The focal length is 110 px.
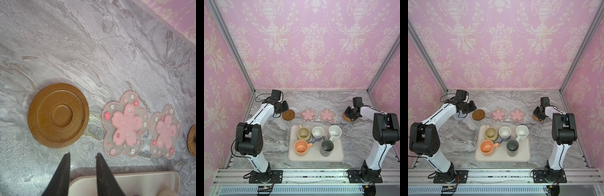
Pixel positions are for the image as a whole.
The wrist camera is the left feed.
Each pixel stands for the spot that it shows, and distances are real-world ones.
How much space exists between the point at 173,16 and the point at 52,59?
15.66 inches

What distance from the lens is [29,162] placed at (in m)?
0.17

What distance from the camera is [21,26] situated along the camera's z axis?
16.3cm

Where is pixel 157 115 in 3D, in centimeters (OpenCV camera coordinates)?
(16.8, 4.8, 34.6)

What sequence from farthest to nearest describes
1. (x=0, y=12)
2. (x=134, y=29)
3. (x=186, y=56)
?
1. (x=186, y=56)
2. (x=134, y=29)
3. (x=0, y=12)

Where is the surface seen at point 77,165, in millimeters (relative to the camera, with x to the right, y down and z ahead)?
(-43, 126, 221)

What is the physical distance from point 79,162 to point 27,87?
0.17 metres

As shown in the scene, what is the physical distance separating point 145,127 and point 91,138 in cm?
16.2

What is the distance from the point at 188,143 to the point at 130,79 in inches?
12.97

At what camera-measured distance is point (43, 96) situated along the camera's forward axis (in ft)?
0.57

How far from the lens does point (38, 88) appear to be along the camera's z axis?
17.9 cm

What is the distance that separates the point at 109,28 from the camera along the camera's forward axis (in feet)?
0.84

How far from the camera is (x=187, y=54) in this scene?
0.43m

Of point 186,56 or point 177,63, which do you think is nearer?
point 177,63

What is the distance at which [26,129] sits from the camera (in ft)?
0.56

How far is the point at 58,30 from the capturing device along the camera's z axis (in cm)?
19.5
